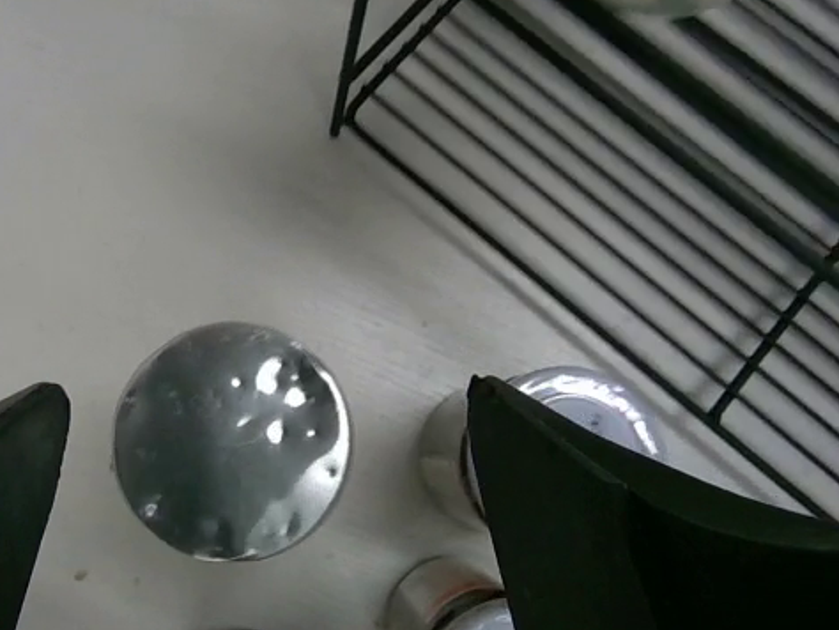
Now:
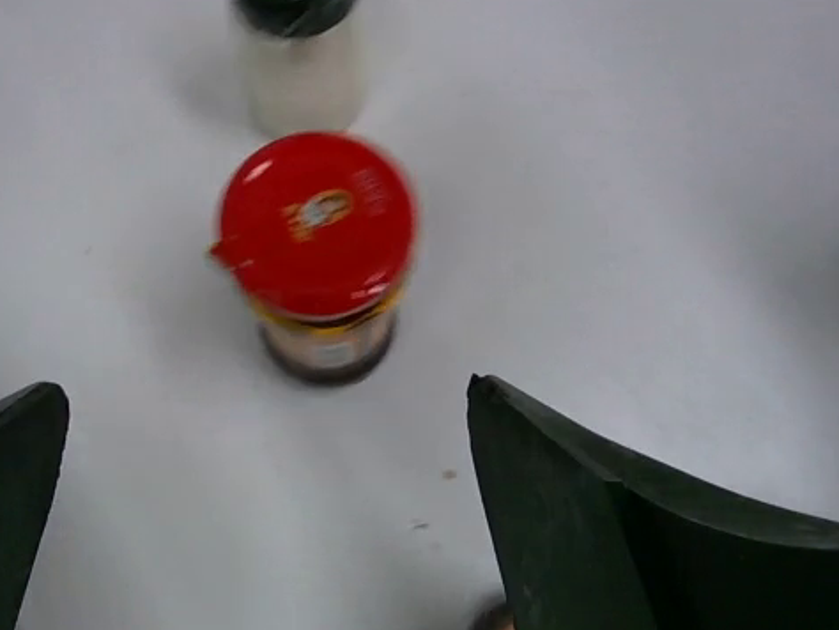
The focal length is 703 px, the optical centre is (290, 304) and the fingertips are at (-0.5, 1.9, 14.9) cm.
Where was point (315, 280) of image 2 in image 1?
out of view
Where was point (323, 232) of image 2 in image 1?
out of view
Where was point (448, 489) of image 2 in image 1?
[85, 591]
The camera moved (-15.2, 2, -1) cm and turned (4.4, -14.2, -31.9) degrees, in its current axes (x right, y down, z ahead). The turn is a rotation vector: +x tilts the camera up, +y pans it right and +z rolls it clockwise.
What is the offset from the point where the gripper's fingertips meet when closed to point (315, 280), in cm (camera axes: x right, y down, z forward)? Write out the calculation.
Match in image 1: out of view, so can't triangulate
Depth by eye ≈ 22.0 cm
Right of the camera = (x − centre x) × depth ÷ focal length = (315 − 290) × 22.0 ÷ 703 = 0.8 cm
Down from the camera = (y − centre y) × depth ÷ focal length = (280 − 304) × 22.0 ÷ 703 = -0.8 cm
From the fingertips = (right, down, depth) − fingertips = (0.8, -0.8, 22.0) − (-0.5, 1.9, 14.9) = (1.3, -2.7, 7.1) cm
If I closed now, would that point be between the fingertips? no
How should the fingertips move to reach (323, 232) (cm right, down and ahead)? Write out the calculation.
Match in image 1: out of view, so can't triangulate
Depth by eye ≈ 22.5 cm
Right of the camera = (x − centre x) × depth ÷ focal length = (323 − 290) × 22.5 ÷ 703 = 1.1 cm
Down from the camera = (y − centre y) × depth ÷ focal length = (232 − 304) × 22.5 ÷ 703 = -2.3 cm
From the fingertips = (right, down, depth) − fingertips = (1.1, -2.3, 22.5) − (-0.5, 1.9, 14.9) = (1.6, -4.2, 7.6) cm
If I closed now, would that point be between the fingertips? no
